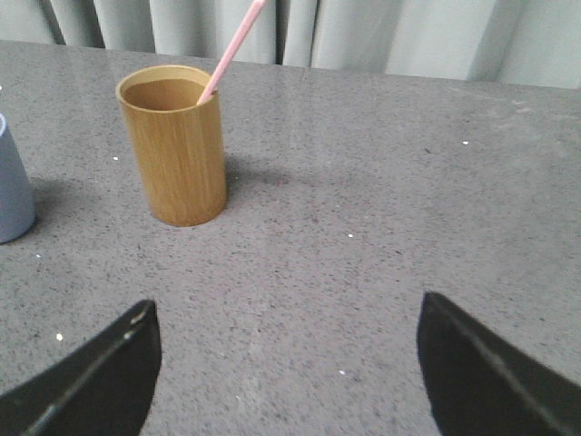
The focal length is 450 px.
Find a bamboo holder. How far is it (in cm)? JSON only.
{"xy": [174, 132], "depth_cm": 35.6}
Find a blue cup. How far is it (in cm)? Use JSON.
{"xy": [16, 203], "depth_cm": 39.8}
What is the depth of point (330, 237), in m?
0.43
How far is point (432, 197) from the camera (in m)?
0.48
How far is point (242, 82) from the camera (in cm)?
64.4
